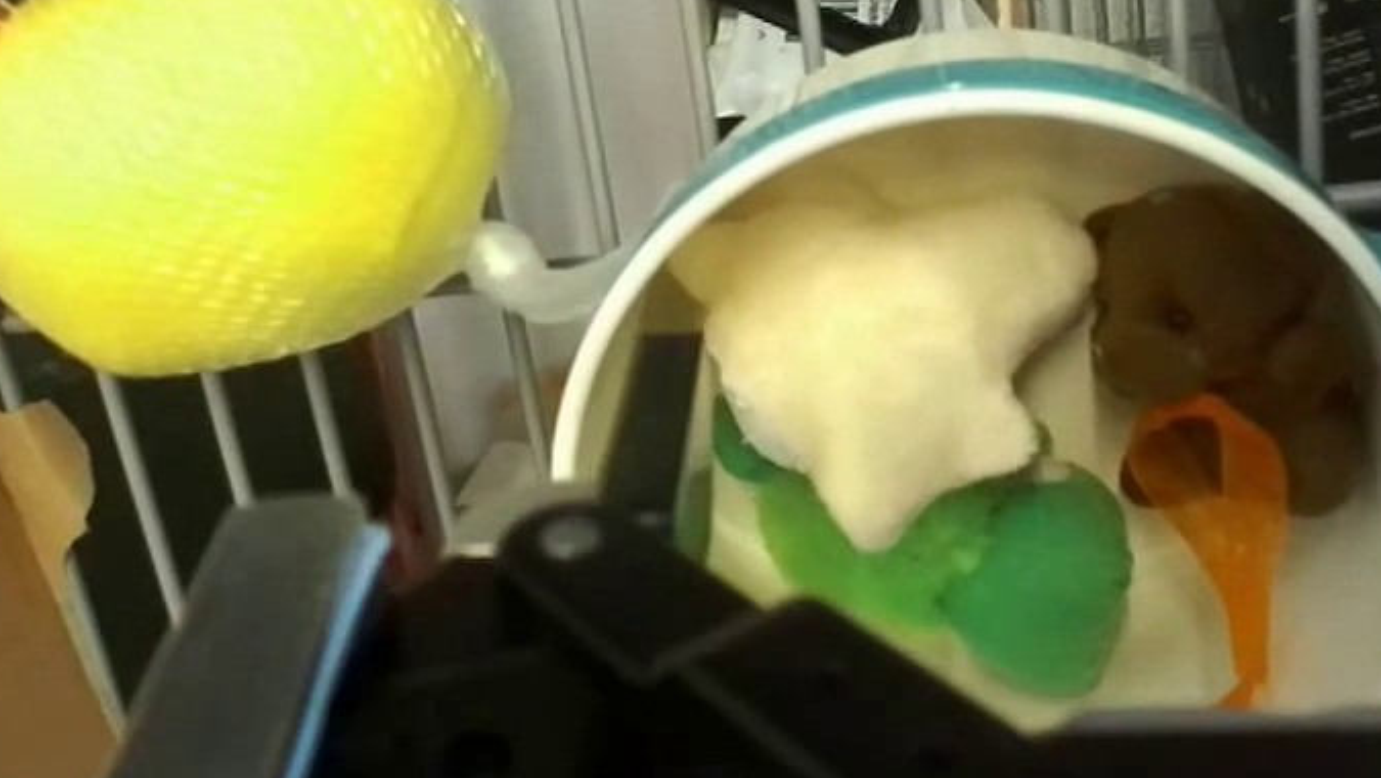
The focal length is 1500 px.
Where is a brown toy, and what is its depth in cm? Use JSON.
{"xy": [1230, 320], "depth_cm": 22.3}
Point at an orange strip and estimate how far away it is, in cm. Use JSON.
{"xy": [1234, 523], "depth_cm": 23.0}
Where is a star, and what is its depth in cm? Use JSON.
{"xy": [895, 351], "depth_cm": 22.7}
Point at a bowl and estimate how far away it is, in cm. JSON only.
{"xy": [1353, 598], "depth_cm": 21.5}
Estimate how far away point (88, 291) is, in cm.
21.4
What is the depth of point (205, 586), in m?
0.109
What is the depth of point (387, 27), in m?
0.216
